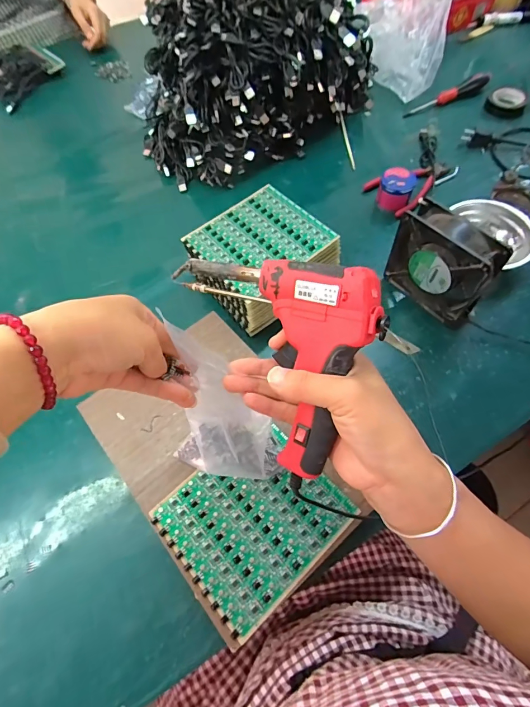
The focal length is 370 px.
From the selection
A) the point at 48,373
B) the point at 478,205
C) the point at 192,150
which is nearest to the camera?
the point at 48,373

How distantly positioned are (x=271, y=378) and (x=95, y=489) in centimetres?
29.2

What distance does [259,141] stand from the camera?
0.628m

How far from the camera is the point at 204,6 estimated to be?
0.547m

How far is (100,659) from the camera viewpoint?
33.7 cm

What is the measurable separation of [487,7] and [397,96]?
1.090 ft

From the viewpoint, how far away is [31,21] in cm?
92.8

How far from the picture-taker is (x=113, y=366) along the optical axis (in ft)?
0.760

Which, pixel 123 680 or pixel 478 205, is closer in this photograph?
pixel 123 680

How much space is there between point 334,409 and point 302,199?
49.6 cm

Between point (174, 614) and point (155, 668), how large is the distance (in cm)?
4.3

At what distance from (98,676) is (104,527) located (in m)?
0.124

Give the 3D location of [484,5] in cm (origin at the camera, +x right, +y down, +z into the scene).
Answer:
(46.6, -73.7, 78.9)

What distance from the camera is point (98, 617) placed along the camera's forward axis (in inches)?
13.82

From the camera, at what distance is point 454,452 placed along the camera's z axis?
1.393 feet

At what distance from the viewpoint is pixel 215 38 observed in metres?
0.543

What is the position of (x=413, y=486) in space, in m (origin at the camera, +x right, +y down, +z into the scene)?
(0.093, 0.083, 0.231)

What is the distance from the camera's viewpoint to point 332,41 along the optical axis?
0.564 meters

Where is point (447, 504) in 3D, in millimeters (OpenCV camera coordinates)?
(115, 95, 235)

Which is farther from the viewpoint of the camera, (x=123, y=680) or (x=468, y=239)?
(x=468, y=239)

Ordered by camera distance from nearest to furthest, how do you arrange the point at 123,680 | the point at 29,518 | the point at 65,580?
the point at 123,680
the point at 65,580
the point at 29,518

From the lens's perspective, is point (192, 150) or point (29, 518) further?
point (192, 150)

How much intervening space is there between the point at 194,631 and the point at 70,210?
663mm
